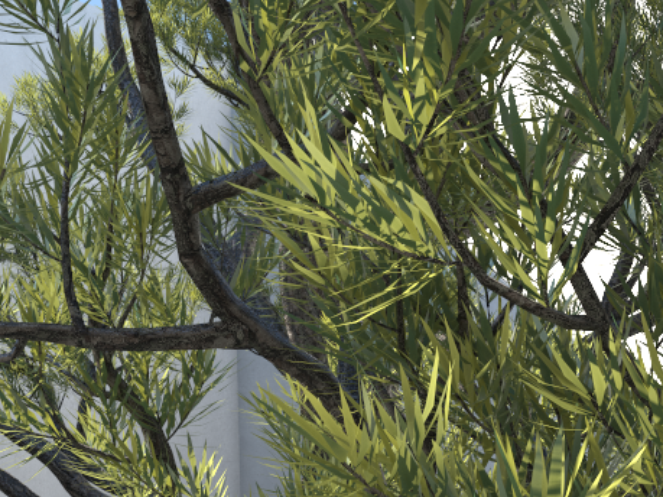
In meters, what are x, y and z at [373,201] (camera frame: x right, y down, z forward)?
(0.01, -0.01, 0.27)

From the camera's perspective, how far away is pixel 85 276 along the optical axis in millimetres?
547

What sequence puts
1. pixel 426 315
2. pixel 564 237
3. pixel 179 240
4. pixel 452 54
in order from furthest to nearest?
pixel 179 240 > pixel 426 315 > pixel 564 237 > pixel 452 54

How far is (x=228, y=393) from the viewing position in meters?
6.13

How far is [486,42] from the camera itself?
24 cm

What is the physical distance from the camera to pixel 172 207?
0.46 metres

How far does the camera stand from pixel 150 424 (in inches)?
23.3

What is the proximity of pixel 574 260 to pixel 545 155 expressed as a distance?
0.02 meters

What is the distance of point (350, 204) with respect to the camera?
277 millimetres

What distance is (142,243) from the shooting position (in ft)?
1.69

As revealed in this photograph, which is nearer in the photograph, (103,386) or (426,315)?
(426,315)

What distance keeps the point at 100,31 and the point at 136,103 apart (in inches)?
141

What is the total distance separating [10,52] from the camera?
5.22 m

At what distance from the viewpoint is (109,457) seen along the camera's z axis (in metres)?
0.58

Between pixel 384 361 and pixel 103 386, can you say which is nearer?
pixel 384 361

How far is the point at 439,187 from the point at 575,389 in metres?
0.08

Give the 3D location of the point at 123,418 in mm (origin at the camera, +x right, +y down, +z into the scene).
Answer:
(-94, 78, 590)

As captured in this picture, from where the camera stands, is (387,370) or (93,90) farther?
(93,90)

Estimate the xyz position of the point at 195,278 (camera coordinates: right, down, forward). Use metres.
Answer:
(-0.05, 0.01, 0.47)

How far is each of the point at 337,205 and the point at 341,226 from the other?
27cm

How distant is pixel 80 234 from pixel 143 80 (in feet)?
0.79

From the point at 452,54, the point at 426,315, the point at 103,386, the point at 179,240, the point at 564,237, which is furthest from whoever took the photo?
the point at 103,386

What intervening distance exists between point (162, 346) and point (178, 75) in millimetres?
5641
